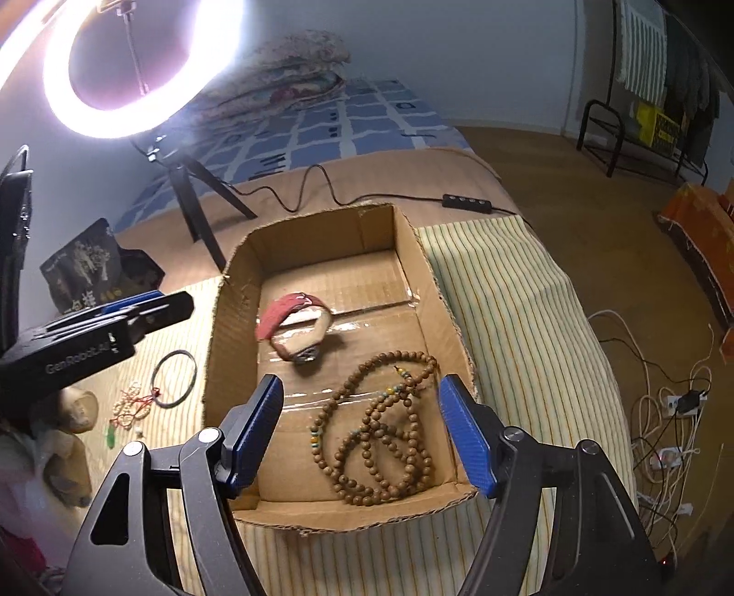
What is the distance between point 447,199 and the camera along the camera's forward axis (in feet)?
1.143

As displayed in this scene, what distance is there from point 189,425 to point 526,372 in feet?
1.023

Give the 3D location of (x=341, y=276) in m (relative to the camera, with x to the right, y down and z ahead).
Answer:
(-0.020, -0.030, 0.289)

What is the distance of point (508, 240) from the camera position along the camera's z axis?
0.293 metres

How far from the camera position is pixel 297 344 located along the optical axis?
0.766 ft

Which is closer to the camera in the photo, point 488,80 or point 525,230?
point 525,230

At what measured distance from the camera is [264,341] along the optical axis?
0.843 feet

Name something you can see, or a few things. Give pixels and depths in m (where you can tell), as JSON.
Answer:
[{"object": "open cardboard box", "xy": [230, 321], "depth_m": 0.226}, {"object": "green pendant", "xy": [110, 438]}, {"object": "dark ring bangle", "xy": [175, 378]}, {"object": "black tripod", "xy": [193, 202], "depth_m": 0.290}]

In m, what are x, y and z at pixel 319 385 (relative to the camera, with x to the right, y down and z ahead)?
(-0.035, 0.067, 0.226)

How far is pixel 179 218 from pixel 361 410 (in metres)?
0.509

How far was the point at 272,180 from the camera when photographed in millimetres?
469

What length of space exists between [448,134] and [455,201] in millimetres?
314

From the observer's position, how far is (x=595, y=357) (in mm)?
205

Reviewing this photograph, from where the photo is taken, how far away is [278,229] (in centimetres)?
27.1

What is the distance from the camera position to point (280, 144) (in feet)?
2.054

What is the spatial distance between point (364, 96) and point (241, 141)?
0.502 metres

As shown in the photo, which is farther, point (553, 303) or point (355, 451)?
point (553, 303)

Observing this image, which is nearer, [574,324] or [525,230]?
[574,324]
